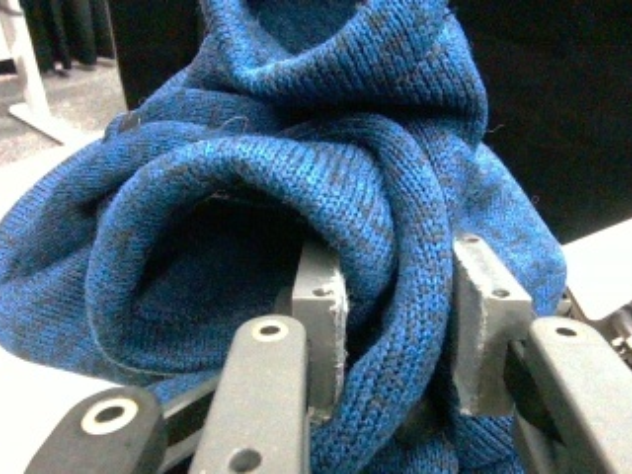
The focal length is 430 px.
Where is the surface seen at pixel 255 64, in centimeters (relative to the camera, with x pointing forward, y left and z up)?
(9.8, 1.3, 3.9)

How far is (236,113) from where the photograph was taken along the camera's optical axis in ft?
0.344

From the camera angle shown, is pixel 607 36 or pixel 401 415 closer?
pixel 401 415

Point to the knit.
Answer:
(261, 198)

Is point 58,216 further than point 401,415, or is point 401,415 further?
point 58,216

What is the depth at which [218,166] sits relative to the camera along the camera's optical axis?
85 mm

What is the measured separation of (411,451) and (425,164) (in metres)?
0.061

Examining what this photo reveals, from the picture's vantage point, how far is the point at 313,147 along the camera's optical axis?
9.0cm

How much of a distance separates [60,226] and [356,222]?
0.245 ft

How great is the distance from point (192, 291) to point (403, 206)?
5.4 centimetres

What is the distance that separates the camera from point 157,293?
10.2cm

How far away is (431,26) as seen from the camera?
0.084 metres

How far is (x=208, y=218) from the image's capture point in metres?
0.112

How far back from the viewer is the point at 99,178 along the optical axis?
10.3 cm

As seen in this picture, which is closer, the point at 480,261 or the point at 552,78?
the point at 480,261

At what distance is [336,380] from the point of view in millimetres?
79

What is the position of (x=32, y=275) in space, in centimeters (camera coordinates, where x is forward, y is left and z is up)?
(11.4, 7.1, -1.0)

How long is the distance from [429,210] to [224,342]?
0.177ft
